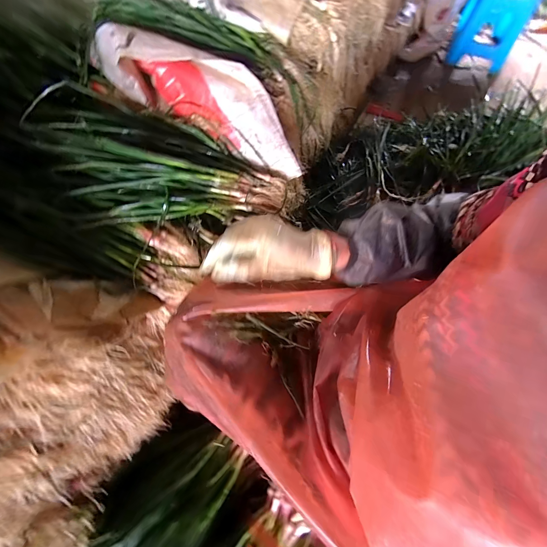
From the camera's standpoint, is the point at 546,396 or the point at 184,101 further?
the point at 184,101

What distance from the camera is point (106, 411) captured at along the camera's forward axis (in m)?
0.461

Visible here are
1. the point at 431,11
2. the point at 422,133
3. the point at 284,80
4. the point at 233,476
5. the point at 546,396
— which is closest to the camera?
the point at 546,396

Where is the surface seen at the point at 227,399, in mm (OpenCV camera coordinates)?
(-60, 162, 346)

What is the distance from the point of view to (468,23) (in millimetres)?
1494

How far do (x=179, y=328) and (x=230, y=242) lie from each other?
5.97 inches

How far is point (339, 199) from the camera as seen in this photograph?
0.790 meters

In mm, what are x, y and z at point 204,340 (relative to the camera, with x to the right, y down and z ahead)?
(-97, 93, 375)

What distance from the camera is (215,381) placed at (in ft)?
1.158

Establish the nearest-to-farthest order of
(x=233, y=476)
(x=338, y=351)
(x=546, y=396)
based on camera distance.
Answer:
(x=546, y=396), (x=338, y=351), (x=233, y=476)

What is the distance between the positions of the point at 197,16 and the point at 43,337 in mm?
660

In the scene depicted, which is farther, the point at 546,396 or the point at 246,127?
the point at 246,127

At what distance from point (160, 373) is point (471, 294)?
0.540 meters

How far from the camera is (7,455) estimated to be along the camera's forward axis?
1.161 feet

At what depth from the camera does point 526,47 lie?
1.558 metres

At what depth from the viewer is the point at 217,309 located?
0.382 m

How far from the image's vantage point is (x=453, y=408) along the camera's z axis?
0.177 m

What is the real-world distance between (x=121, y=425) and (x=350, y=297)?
17.91 inches

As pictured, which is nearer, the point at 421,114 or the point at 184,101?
the point at 184,101

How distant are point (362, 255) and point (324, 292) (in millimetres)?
91

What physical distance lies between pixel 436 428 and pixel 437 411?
0.011 meters

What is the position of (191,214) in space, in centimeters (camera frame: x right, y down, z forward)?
(-15.8, -11.3, 51.7)

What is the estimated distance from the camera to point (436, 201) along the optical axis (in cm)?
35.3
